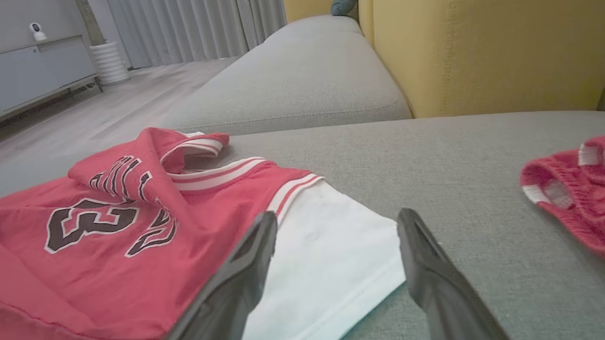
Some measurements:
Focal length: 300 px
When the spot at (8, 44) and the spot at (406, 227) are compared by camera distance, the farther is the spot at (8, 44).
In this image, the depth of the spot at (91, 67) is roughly 2.96 meters.
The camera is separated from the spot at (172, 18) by 3.62 meters.
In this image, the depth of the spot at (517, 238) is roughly 0.19 meters.
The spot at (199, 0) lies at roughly 3.51 meters from the camera.
